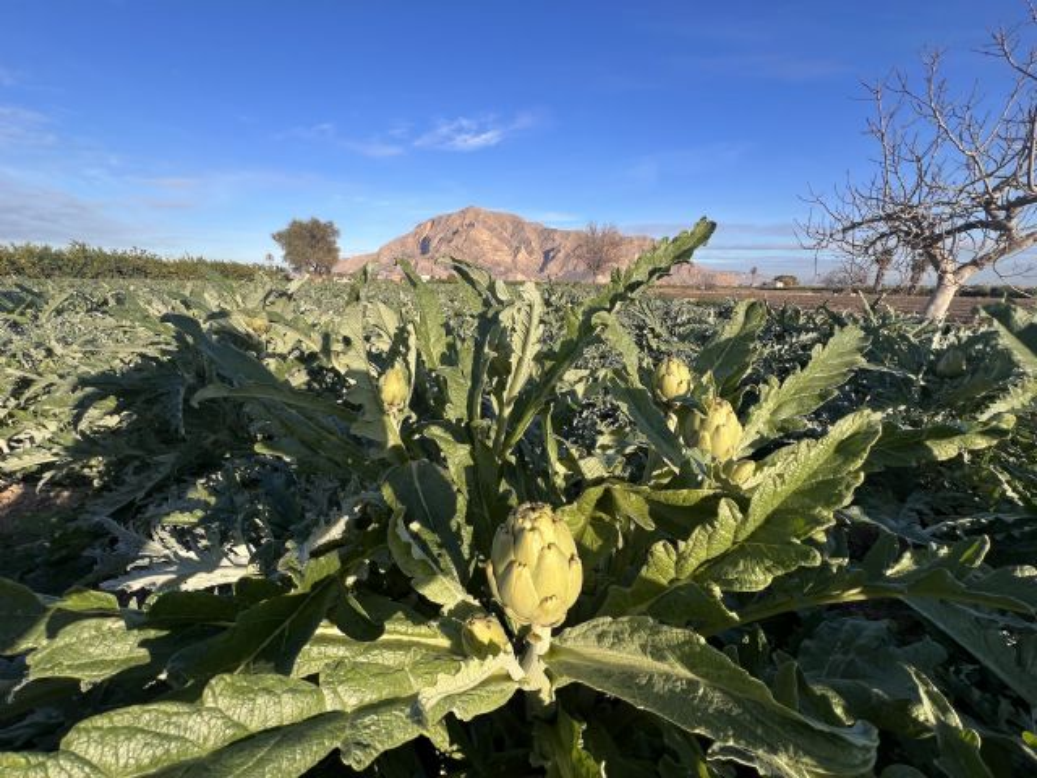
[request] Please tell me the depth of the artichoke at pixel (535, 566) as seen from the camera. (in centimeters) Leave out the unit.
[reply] 62.0
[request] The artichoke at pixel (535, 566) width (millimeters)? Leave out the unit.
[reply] 70
